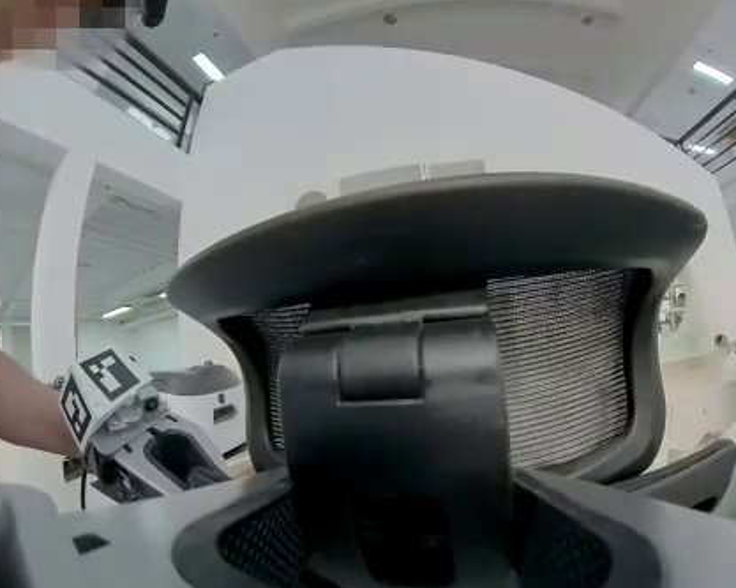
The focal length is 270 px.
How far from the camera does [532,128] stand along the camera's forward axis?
127.6 cm

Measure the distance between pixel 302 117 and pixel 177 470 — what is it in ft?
6.612

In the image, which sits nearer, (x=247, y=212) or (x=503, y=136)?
(x=503, y=136)

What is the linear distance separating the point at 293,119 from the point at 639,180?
2210mm

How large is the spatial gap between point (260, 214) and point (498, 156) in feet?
4.656

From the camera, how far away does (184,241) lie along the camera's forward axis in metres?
1.889

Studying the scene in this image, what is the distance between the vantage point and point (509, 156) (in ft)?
4.216

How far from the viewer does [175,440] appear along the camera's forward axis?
0.243m

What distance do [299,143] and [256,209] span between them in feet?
1.601

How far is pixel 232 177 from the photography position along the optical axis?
1.804 metres

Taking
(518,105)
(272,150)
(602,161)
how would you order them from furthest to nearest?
1. (272,150)
2. (518,105)
3. (602,161)

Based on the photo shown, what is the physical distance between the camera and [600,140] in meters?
1.165

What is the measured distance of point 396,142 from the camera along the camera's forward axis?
146.4 centimetres

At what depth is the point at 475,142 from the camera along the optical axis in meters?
1.344

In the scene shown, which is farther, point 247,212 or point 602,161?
point 247,212

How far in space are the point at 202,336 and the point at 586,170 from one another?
2.559m

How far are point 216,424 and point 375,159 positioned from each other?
1.568m

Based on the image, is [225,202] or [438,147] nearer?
[438,147]

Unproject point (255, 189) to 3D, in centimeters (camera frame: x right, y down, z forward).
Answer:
(-73.7, -68.4, 170.6)

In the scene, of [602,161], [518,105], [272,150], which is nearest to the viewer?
[602,161]

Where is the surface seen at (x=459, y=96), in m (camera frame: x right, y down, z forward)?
(0.499, -1.220, 1.413)

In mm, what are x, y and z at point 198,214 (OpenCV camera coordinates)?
(-1251, -611, 1871)

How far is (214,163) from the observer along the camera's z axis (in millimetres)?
1908
